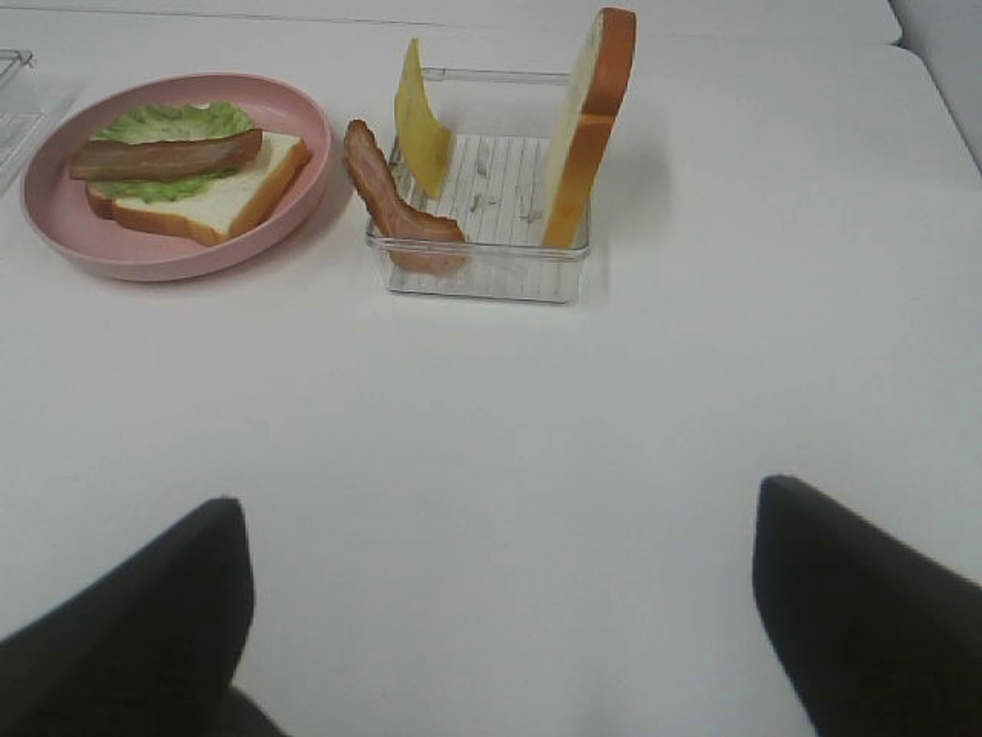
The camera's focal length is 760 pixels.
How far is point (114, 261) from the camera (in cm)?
46.7
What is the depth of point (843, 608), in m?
0.095
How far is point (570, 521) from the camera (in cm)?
38.4
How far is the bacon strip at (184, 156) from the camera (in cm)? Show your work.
Physical span ≈ 12.6 cm
Endpoints: (69, 164), (258, 151)
Span in pixels = √((258 − 69)² + (164 − 151)²) = 189 px
Depth = focal length × physical span ÷ span in pixels = 760 × 12.6 ÷ 189 = 50.7 cm
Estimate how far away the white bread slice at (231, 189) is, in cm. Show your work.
Physical span ≈ 12.4 cm
Endpoints: (120, 224), (299, 169)
Span in pixels = √((299 − 120)² + (224 − 169)²) = 187 px
Depth = focal length × physical span ÷ span in pixels = 760 × 12.4 ÷ 187 = 50.4 cm
